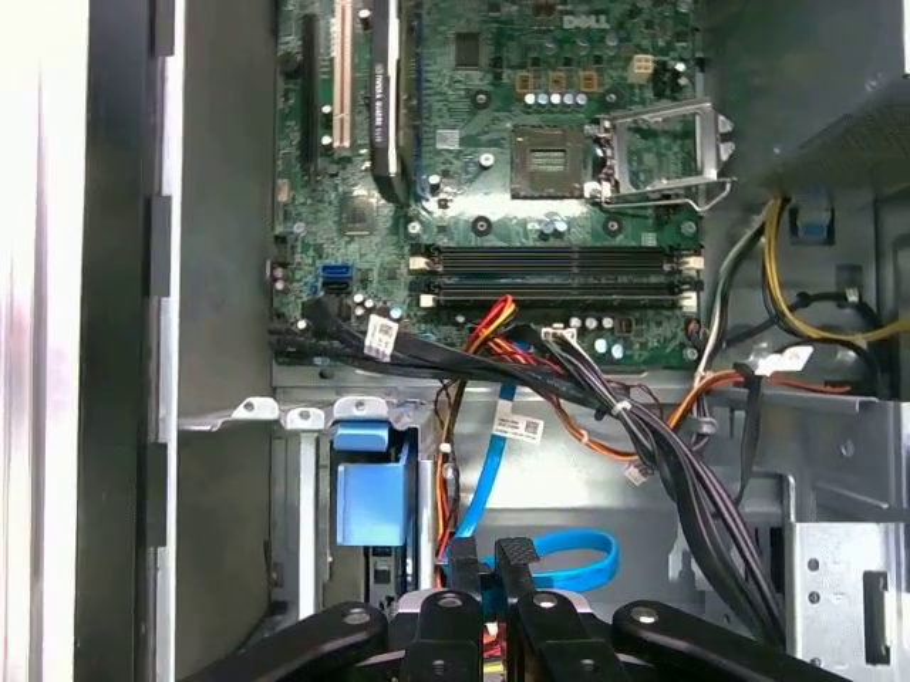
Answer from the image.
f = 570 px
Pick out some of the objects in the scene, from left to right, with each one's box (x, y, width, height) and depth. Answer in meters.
black cable bundle: [270, 298, 327, 110]; 0.269 m
green motherboard: [273, 0, 428, 371]; 0.327 m
black RAM slot: [300, 13, 21, 166]; 0.323 m
blue plastic latch: [333, 421, 57, 32]; 0.177 m
blue plastic latch: [337, 439, 77, 108]; 0.180 m
black RAM slot: [410, 246, 275, 30]; 0.314 m
black RAM slot: [421, 281, 277, 29]; 0.288 m
yellow cable: [437, 303, 81, 238]; 0.261 m
black cable bundle: [547, 338, 238, 308]; 0.214 m
orange wire: [552, 371, 298, 91]; 0.297 m
metal CPU socket bracket: [586, 98, 149, 114]; 0.319 m
yellow cable: [764, 197, 146, 145]; 0.304 m

